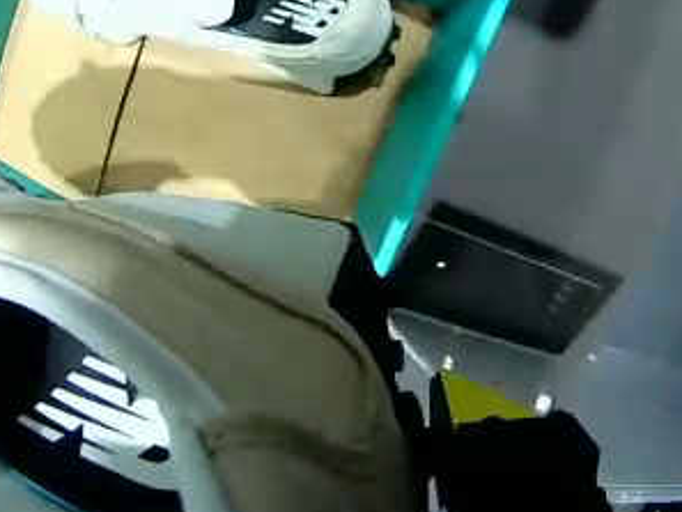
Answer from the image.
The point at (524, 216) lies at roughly 40 cm from the camera.
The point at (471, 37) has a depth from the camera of 23 cm.
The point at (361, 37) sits 24 cm from the camera.
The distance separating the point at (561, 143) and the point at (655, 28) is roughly 15 cm.
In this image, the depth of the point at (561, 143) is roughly 38 cm.
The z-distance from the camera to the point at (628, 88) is 36 cm.
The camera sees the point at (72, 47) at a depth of 34 cm.
